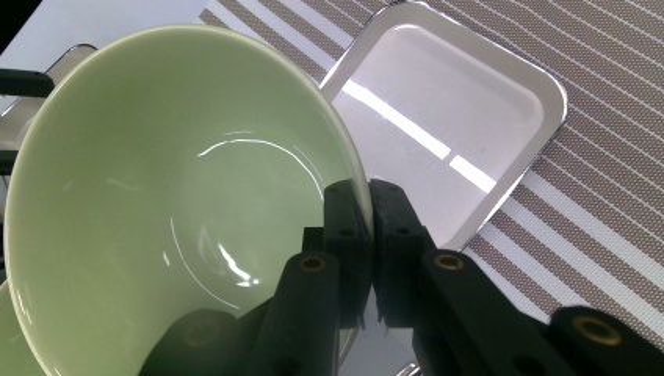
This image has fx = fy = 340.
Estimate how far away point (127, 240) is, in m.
0.137
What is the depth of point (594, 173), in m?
0.223
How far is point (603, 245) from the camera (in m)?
0.218
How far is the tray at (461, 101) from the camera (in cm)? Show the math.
True size ≈ 16.2 cm
Edge pixels: (351, 44), (519, 180)
Size in pixels = √((519 - 351)² + (180 - 44)²) = 216 px
Distance from the camera = focal length · true size / size in pixels = 340 · 16.2 / 216 = 25.5 cm
